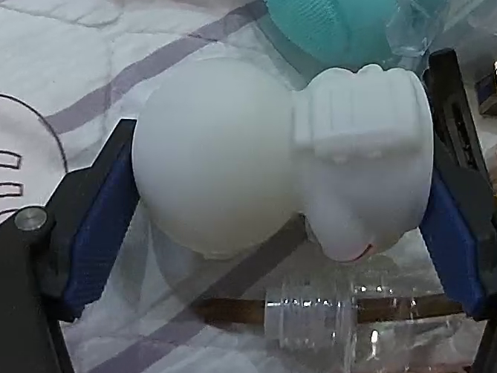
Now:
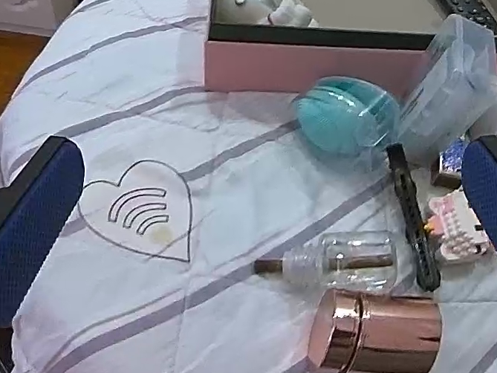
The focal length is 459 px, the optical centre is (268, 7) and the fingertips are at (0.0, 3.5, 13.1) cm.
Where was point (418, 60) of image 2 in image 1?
out of view
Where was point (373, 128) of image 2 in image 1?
[418, 18]
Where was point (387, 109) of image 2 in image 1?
out of view
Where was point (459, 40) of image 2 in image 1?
out of view
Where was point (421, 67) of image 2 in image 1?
out of view
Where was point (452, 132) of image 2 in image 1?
out of view
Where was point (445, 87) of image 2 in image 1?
out of view
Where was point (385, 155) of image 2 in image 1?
[426, 70]
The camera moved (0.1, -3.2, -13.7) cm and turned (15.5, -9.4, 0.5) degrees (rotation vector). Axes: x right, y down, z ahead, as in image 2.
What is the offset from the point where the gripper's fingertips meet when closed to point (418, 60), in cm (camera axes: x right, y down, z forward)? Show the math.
Same point in image 1: out of view, so can't triangulate
Estimated depth ≈ 29.7 cm
Right of the camera ≈ 10.1 cm
Down from the camera ≈ 3.6 cm
From the fingertips = (right, down, depth) - fingertips = (10.1, 3.6, 29.7) - (0.0, 3.5, 13.1) = (10.1, 0.1, 16.6) cm
Between the fingers? no
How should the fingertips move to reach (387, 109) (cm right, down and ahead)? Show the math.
Same point in image 1: out of view, so can't triangulate
Estimated depth ≈ 25.4 cm
Right of the camera ≈ 6.8 cm
Down from the camera ≈ 5.9 cm
From the fingertips = (right, down, depth) - fingertips = (6.8, 5.9, 25.4) - (0.0, 3.5, 13.1) = (6.8, 2.4, 12.3) cm
Between the fingers? no
